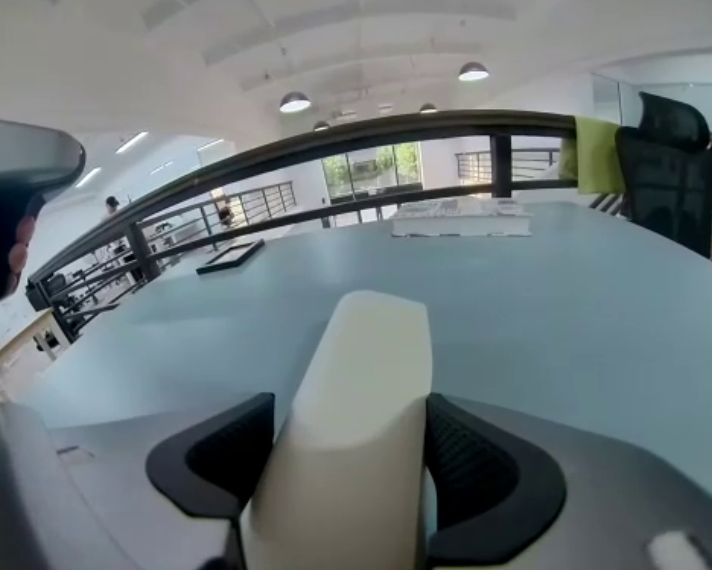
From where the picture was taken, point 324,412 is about 8 cm away.
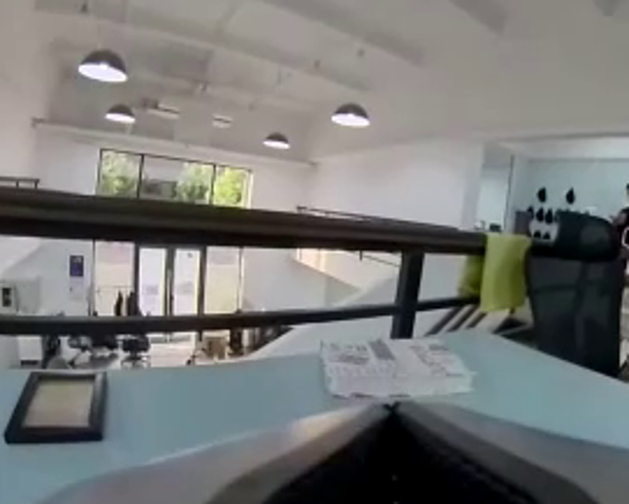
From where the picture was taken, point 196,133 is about 576 cm away.
